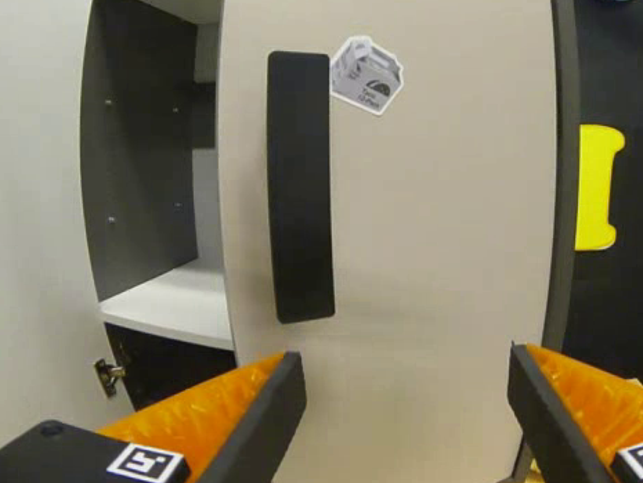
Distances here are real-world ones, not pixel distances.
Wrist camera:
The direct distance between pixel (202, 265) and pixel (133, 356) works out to 19.6 cm.
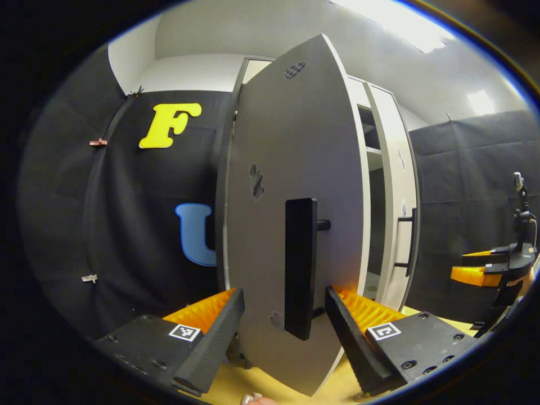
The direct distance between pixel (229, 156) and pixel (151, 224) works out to 60.6 cm.
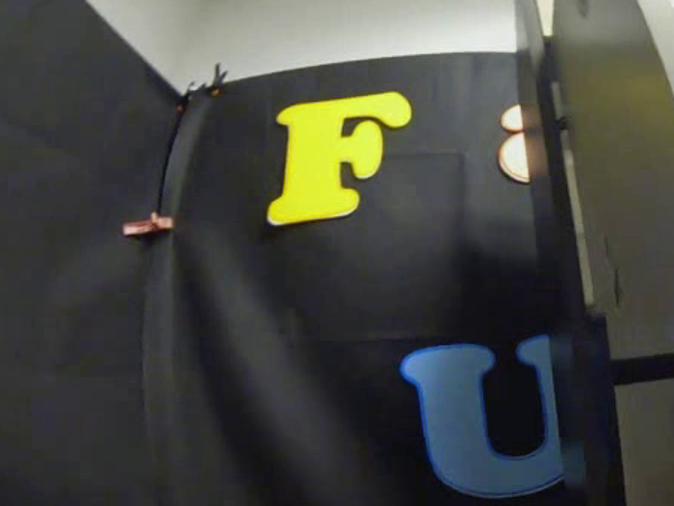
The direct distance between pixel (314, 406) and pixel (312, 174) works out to 50.1 cm.
